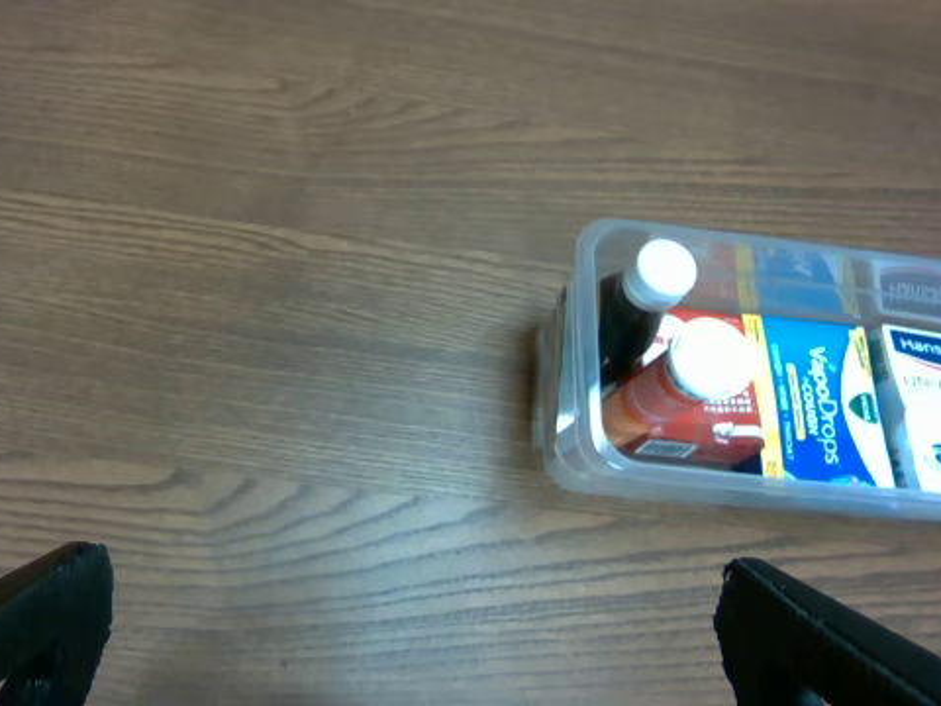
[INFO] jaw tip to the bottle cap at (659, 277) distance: 24 centimetres
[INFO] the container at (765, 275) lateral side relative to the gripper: right
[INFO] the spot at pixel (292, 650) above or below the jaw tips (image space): below
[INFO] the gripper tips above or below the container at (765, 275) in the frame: below
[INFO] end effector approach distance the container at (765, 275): 27 centimetres
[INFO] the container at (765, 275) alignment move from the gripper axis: right 20 centimetres, down 4 centimetres
